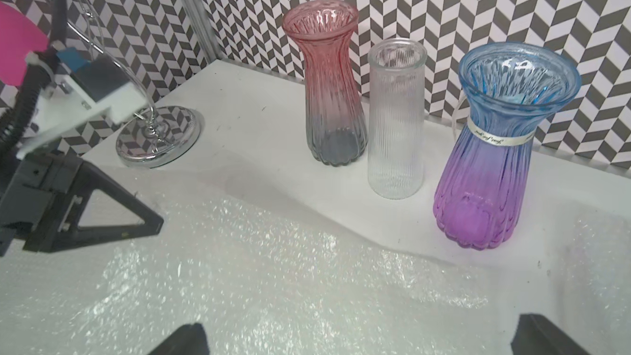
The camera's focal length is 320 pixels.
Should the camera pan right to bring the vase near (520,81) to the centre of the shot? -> yes
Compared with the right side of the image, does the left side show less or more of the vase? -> less
